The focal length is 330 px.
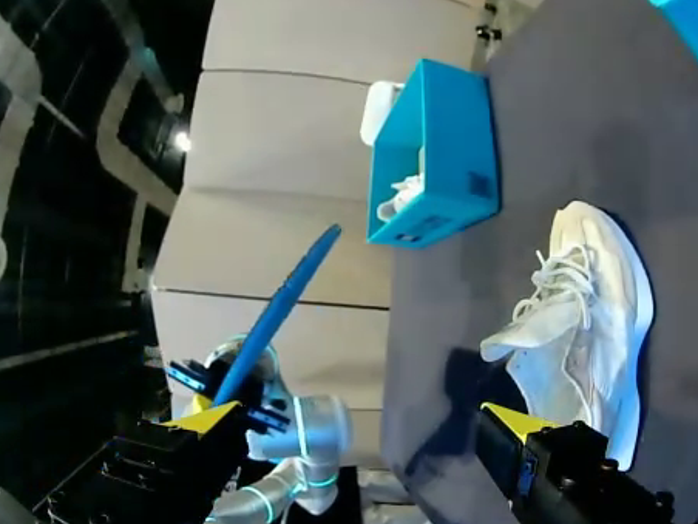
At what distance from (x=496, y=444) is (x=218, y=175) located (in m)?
2.19

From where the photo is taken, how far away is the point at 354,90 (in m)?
1.93

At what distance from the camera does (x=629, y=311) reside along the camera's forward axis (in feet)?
0.67

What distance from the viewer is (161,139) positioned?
440.2cm

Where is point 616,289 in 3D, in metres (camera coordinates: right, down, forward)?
(0.235, 0.019, 0.214)

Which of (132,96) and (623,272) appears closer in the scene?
(623,272)

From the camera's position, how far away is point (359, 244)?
6.507 feet

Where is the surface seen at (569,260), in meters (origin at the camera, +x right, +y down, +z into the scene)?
(0.205, -0.006, 0.255)

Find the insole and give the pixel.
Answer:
(281, 309)

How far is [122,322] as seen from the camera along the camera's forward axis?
4299 millimetres

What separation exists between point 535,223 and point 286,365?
1.73 metres

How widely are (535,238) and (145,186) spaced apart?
5576 mm

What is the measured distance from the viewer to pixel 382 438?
0.95 metres

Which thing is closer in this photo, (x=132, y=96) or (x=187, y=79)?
(x=132, y=96)

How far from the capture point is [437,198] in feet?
1.60

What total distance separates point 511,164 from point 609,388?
388 mm

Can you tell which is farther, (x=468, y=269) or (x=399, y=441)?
(x=399, y=441)

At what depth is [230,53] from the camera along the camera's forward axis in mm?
1726
